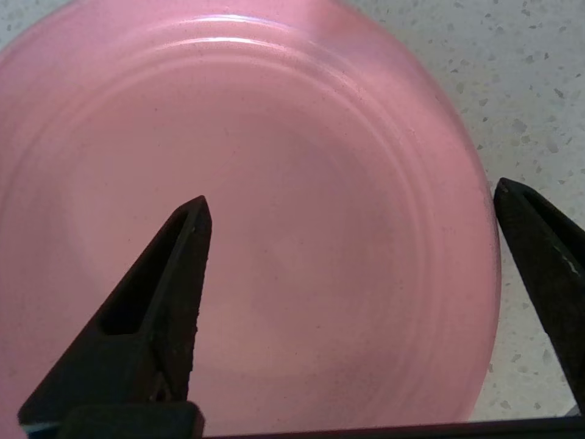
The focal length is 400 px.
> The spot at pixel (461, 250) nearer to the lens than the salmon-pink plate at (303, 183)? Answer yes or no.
Yes.
